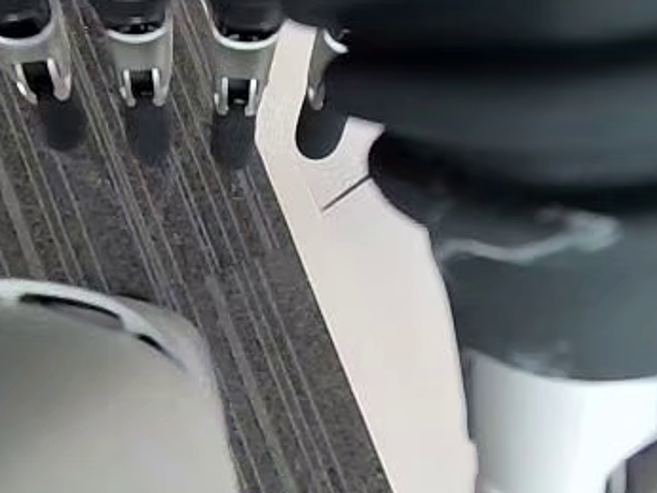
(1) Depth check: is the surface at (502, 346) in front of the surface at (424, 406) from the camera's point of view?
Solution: Yes
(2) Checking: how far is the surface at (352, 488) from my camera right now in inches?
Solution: ~24.3 inches
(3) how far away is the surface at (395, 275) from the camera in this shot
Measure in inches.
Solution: ~17.6 inches
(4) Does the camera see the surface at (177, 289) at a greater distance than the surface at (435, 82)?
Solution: Yes
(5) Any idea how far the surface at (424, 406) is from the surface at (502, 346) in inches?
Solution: ~17.1 inches
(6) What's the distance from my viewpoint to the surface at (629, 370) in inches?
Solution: ~2.7 inches
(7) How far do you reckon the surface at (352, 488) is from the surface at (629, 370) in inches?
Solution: ~23.6 inches
